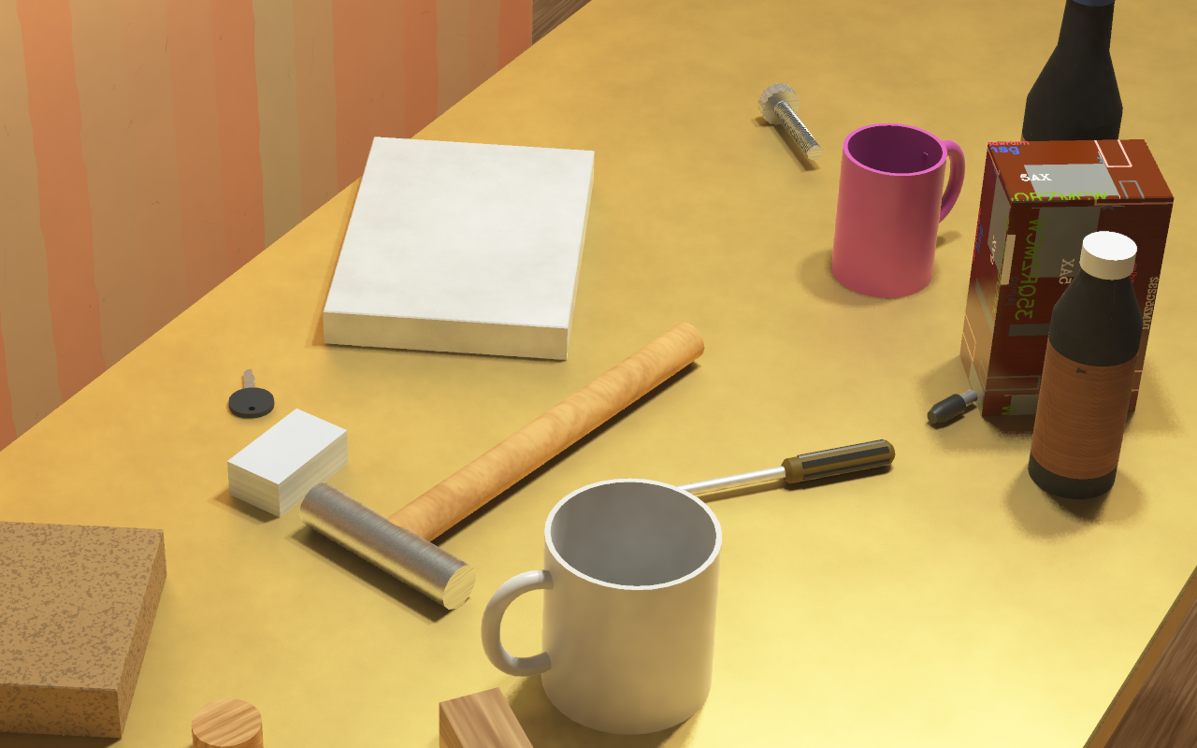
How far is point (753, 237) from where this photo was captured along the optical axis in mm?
1752

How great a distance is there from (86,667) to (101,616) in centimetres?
4.0

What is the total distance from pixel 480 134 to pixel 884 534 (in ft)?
1.671

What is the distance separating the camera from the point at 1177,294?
67.33 inches

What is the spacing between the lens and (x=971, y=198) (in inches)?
70.91

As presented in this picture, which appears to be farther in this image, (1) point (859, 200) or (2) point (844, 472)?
(1) point (859, 200)

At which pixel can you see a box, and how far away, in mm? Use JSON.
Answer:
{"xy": [1045, 250], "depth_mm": 1524}

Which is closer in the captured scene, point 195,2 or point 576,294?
point 576,294

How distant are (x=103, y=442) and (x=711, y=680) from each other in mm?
408

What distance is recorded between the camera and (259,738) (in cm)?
132.0

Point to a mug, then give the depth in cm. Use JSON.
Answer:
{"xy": [892, 208], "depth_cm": 165.6}

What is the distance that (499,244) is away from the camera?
1688 mm

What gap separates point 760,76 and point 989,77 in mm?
172

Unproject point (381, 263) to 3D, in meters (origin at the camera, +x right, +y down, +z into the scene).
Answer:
(-0.139, -0.071, 1.665)

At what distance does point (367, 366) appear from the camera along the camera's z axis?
1615 millimetres

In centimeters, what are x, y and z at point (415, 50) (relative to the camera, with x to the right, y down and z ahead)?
(-16.0, -28.3, 228.1)

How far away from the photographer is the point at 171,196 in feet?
6.631

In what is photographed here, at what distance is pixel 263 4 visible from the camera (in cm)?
204.9

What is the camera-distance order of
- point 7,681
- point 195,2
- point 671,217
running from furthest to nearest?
point 195,2
point 671,217
point 7,681
